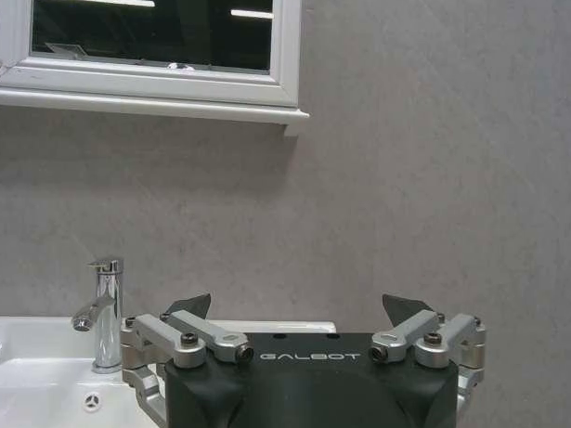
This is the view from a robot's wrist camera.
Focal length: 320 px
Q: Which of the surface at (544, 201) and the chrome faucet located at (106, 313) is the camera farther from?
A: the surface at (544, 201)
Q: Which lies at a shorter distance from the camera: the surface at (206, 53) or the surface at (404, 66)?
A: the surface at (206, 53)
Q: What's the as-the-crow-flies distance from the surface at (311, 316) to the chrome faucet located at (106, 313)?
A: 372mm
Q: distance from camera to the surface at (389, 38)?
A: 668mm
